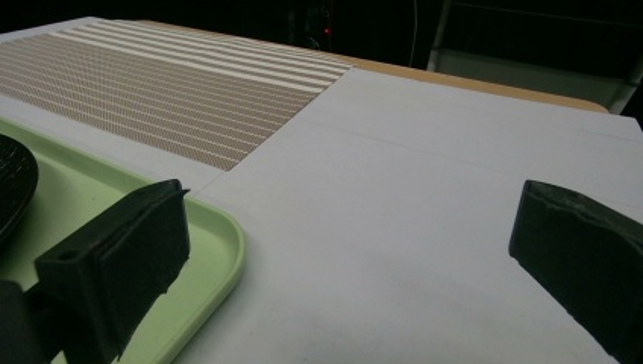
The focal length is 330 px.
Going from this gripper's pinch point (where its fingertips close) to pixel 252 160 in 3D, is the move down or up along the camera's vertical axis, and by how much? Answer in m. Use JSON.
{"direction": "up", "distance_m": 0.023}

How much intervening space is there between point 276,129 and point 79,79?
245 millimetres

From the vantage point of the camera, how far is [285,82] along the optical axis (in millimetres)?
360

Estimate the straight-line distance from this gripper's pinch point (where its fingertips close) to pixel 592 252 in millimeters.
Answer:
66

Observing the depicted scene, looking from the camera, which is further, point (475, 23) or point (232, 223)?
point (475, 23)

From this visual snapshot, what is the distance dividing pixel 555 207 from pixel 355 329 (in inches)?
3.85

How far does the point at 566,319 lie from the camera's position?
15.1 centimetres

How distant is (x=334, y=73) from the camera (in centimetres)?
38.7

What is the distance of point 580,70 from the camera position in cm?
133.0

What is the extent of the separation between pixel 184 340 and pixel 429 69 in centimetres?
168.0

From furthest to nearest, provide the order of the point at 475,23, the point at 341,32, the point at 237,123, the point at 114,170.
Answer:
the point at 341,32, the point at 475,23, the point at 237,123, the point at 114,170

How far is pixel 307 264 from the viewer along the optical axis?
6.75 inches

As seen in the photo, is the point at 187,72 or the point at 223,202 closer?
the point at 223,202

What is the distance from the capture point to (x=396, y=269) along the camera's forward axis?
0.560ft

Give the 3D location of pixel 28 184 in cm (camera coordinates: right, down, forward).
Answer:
(-15.9, 0.1, 17.8)

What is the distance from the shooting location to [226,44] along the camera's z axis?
1.540ft

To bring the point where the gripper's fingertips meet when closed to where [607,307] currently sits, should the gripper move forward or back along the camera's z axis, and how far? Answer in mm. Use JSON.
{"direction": "back", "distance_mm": 43}

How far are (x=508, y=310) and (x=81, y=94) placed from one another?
1.300 feet

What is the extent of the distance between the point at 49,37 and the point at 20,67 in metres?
0.134

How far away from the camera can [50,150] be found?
230 millimetres

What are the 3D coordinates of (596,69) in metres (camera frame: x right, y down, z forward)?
(1.100, -0.450, 1.305)

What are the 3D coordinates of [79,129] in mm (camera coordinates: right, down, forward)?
(-200, -43, 271)

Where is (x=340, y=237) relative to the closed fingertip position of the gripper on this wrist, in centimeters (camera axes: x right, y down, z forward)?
(0.2, 2.5, 7.4)

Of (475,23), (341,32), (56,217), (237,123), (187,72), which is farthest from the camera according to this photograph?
(341,32)

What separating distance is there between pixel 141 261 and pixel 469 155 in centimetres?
24.7

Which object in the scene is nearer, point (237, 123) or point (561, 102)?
point (237, 123)

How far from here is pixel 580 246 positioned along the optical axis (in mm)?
74
